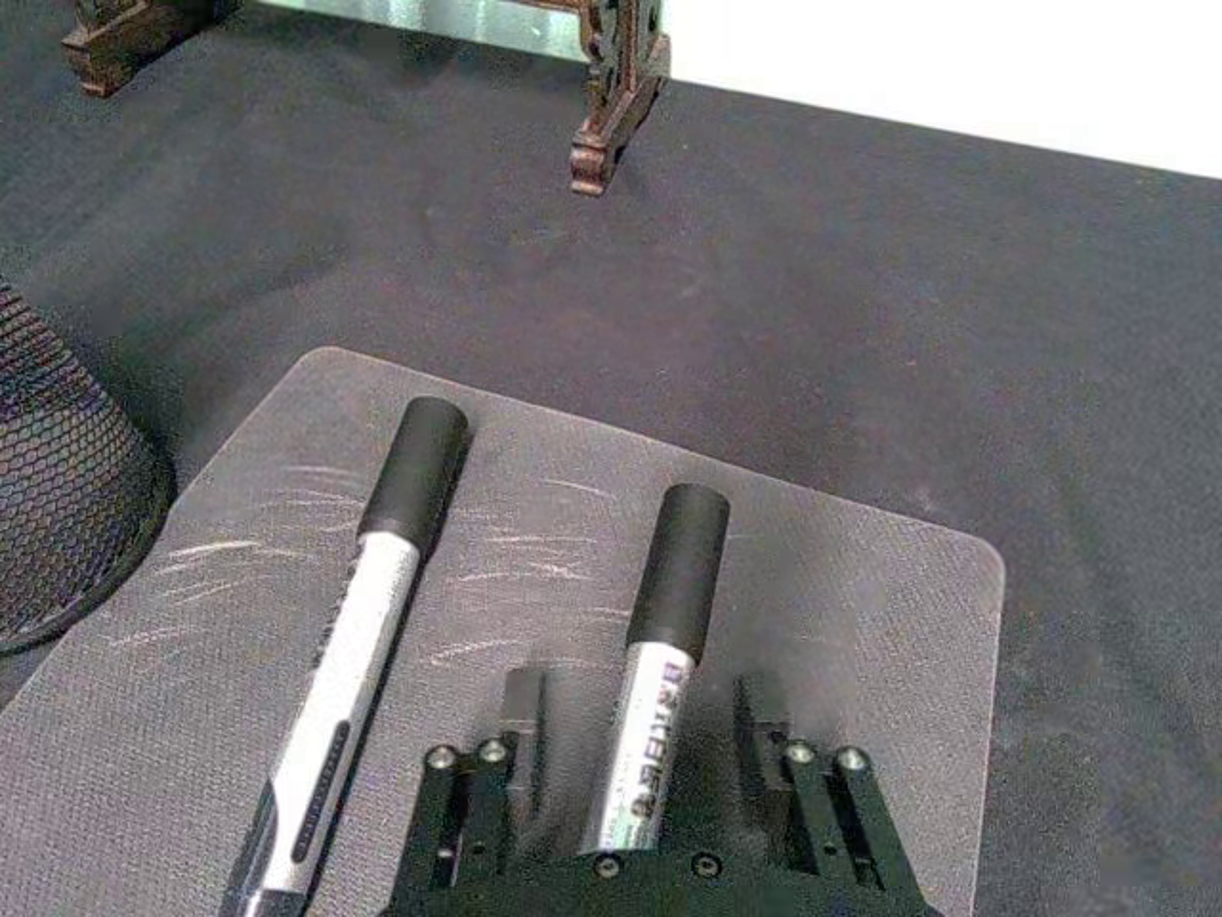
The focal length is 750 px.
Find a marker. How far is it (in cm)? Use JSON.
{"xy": [277, 860], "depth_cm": 15.6}
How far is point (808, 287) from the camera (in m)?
0.273
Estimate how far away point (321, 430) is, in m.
0.236
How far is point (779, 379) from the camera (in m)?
0.247
